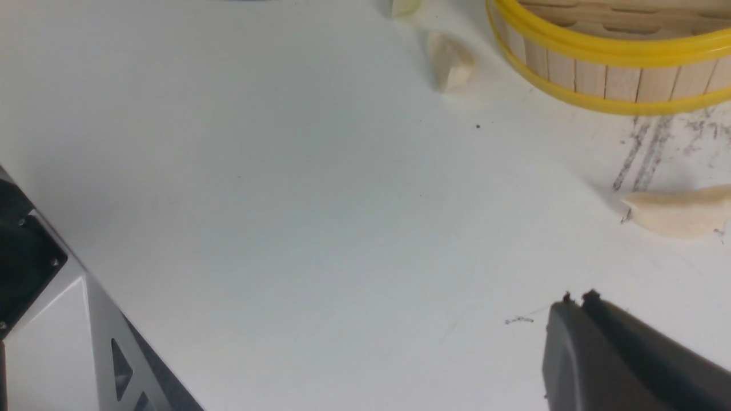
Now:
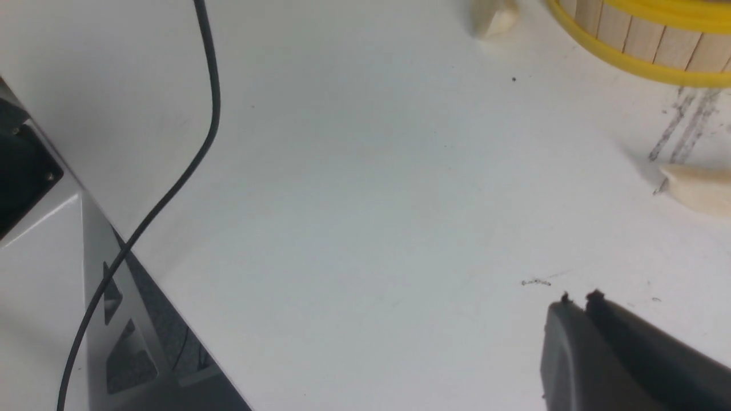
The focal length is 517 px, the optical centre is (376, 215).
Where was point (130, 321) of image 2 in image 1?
[143, 394]
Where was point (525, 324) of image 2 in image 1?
[514, 363]
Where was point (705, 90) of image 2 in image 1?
[658, 118]
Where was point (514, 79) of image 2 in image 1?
[478, 126]
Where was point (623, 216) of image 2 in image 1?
[595, 247]
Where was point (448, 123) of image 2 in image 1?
[421, 173]
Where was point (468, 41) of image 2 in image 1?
[432, 95]
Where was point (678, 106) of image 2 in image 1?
[635, 135]
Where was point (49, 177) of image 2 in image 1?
[54, 263]
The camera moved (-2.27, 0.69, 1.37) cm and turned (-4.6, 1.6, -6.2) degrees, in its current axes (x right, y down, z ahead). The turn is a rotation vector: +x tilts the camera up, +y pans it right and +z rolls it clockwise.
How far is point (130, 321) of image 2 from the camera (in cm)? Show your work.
Match in image 1: (143, 394)
Lens distortion: small
With the camera's turn undone = (143, 394) rotated by (4.6, -1.6, 6.2) degrees = (115, 324)
Disparity in x = 115 - 130 = -15 px
Pixels from centre = 115 - 376 = -261 px
Depth = (focal length * move right - pixels from centre * move ahead) / disparity = (517 * (-2.27) - (-261) * 1.37) / (-15) = (-1173.59 - (-357.57)) / (-15) = -816.02 / (-15) = 54.4 cm
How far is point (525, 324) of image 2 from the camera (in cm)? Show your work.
Match in image 1: (514, 363)
Lens distortion: small
With the camera's turn undone = (514, 363) rotated by (4.6, -1.6, 6.2) degrees = (482, 331)
Disparity in x = 482 - 525 = -43 px
Pixels from centre = 482 - 376 = 106 px
Depth = (focal length * move right - pixels from centre * move ahead) / disparity = (517 * (-2.27) - 106 * 1.37) / (-43) = (-1173.59 - 145.22) / (-43) = -1318.81 / (-43) = 30.7 cm
